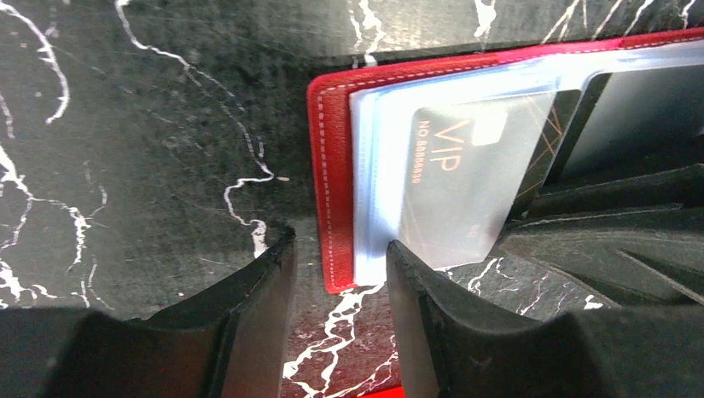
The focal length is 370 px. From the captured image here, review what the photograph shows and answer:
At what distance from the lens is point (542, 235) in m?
0.14

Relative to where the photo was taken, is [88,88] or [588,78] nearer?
[88,88]

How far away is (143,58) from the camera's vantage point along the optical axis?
0.300 feet

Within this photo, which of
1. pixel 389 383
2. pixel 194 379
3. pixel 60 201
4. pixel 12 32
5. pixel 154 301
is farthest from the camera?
pixel 389 383

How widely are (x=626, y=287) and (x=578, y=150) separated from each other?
53mm

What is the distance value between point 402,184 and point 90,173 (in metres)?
0.10

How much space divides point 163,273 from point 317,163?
0.08m

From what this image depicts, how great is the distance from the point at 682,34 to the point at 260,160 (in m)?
0.15

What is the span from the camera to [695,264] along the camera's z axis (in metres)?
0.12

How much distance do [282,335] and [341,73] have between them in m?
0.08

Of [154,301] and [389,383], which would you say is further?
[389,383]

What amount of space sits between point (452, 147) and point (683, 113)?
93 millimetres

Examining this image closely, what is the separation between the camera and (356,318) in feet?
0.66

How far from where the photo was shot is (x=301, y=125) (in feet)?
0.38

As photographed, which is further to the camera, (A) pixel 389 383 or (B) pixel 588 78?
(A) pixel 389 383

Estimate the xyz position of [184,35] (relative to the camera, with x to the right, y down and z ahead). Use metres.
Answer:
(-0.041, -0.041, 0.090)

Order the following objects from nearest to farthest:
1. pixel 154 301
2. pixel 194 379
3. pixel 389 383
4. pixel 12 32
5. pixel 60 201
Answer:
pixel 194 379 < pixel 12 32 < pixel 60 201 < pixel 154 301 < pixel 389 383

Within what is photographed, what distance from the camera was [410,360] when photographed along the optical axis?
9.4cm

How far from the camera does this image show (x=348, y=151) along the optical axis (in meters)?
0.12

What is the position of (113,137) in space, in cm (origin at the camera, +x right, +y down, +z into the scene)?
(-6.8, -1.7, 10.3)

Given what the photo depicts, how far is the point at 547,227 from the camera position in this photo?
137 mm

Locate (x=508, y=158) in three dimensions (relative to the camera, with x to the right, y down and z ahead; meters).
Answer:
(0.056, -0.014, 0.133)

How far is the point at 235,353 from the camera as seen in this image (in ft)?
0.22
